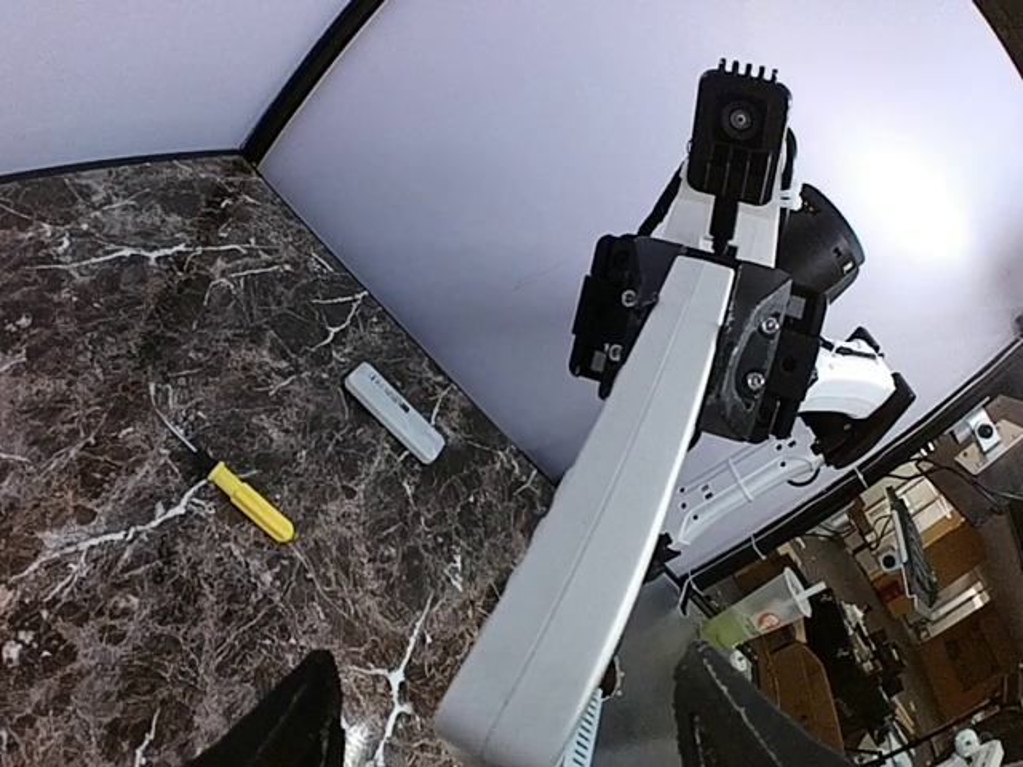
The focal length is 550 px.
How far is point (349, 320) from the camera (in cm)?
66.4
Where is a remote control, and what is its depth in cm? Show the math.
Pixel: (363, 382)
Edge pixels: (353, 370), (436, 454)
Size in pixels = sqrt((436 - 353)**2 + (454 - 370)**2) = 118 px
Actual size ~ 13.0 cm
Distance from the camera = focal length * actual size / size in pixels = 550 * 13.0 / 118 = 60.6 cm
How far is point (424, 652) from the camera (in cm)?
43.6
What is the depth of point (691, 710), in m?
0.08
